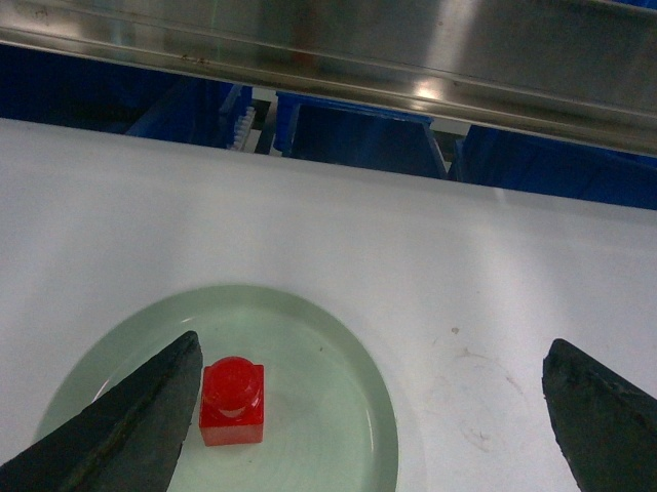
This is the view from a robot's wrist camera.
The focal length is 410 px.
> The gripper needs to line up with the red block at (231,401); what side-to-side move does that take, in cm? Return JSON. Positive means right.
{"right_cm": -5.9}
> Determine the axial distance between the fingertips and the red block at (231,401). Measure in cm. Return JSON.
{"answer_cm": 5.4}
